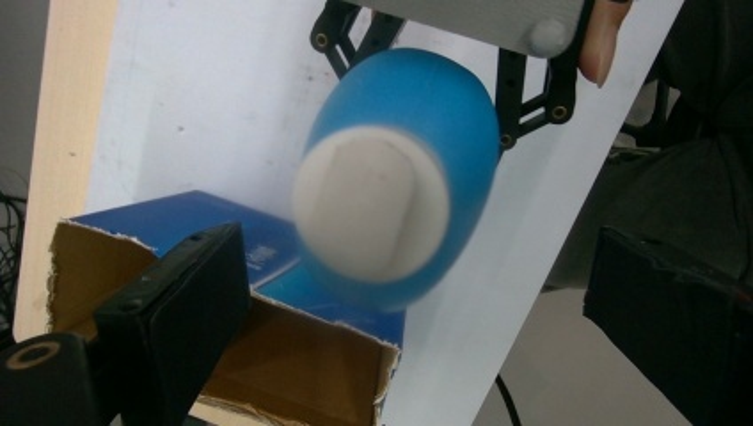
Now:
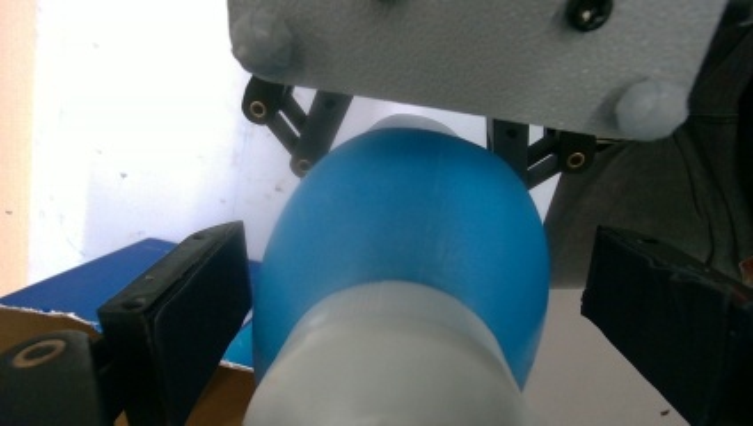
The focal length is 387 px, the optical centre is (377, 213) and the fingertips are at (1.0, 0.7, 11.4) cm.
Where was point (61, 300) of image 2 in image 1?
[124, 226]
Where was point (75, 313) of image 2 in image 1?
[138, 237]
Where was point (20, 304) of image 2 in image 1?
[91, 224]
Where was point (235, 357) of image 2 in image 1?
[277, 295]
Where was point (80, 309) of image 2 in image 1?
[142, 235]
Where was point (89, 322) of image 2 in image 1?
[150, 247]
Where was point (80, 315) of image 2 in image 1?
[142, 240]
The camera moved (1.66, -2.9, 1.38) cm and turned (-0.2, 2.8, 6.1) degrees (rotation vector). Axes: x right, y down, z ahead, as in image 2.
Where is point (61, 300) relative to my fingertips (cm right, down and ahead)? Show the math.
In image 1: (124, 226)
Lens distortion: small
Without the rotation = (124, 226) rotated by (0.2, -2.8, -6.1) degrees = (99, 254)
Disparity in y = 254 - 300 = -46 px
Pixels from centre = 254 - 213 = 41 px
Depth = (focal length · move down - pixels from centre · move ahead) / disparity = (387 · (-2.9) - 41 · 1.38) / (-46) = (-1122.3 - 56.58) / (-46) = -1178.88 / (-46) = 25.6 cm
Right of the camera ≈ -21.1 cm
Down from the camera ≈ 5.9 cm
From the fingertips = (right, down, depth) - fingertips = (-21.1, 5.9, 25.6) - (1.0, 0.7, 11.4) = (-22.1, 5.2, 14.2) cm
Between the fingers? no
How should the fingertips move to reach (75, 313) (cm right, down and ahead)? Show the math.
In image 1: (138, 237)
Lens distortion: small
Without the rotation = (138, 237) rotated by (0.2, -2.8, -6.1) degrees = (115, 263)
Disparity in y = 263 - 313 = -50 px
Pixels from centre = 263 - 213 = 50 px
Depth = (focal length · move down - pixels from centre · move ahead) / disparity = (387 · (-2.9) - 50 · 1.38) / (-50) = (-1122.3 - 69) / (-50) = -1191.3 / (-50) = 23.8 cm
Right of the camera ≈ -18.8 cm
Down from the camera ≈ 6.2 cm
From the fingertips = (right, down, depth) - fingertips = (-18.8, 6.2, 23.8) - (1.0, 0.7, 11.4) = (-19.8, 5.5, 12.4) cm
Between the fingers? no
